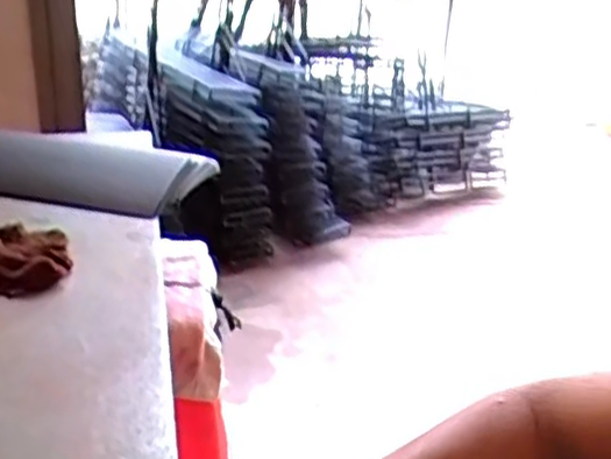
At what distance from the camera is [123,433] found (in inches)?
26.62

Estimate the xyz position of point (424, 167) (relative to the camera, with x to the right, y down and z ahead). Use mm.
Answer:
(345, -181, 2344)

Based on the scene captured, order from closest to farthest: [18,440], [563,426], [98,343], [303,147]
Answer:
[563,426] < [18,440] < [98,343] < [303,147]

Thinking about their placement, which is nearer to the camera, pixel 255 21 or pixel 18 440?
pixel 18 440

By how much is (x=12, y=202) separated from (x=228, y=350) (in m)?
0.71

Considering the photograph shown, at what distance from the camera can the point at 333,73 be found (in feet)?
7.18

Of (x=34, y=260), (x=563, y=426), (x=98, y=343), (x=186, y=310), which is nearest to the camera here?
(x=563, y=426)

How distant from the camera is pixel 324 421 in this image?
1.80 metres

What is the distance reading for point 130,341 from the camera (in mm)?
796

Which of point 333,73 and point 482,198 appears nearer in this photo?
point 333,73

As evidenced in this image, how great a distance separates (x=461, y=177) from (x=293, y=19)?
30.82 inches

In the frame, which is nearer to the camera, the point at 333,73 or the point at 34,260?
the point at 34,260

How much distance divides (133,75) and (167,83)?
218 millimetres

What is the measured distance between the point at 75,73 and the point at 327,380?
3.069 feet

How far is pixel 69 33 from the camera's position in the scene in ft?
5.95

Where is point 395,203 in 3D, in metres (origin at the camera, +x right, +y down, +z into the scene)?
(0.256, -0.075, 2.303)

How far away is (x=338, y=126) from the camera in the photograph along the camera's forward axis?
210.2 centimetres

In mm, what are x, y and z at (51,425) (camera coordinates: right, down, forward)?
(-225, 174, 696)

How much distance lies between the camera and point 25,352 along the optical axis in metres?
0.79

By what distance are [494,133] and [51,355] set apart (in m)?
1.99

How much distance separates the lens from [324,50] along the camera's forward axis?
201.6cm

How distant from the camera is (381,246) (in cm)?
212.9

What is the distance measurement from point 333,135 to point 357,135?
0.13m
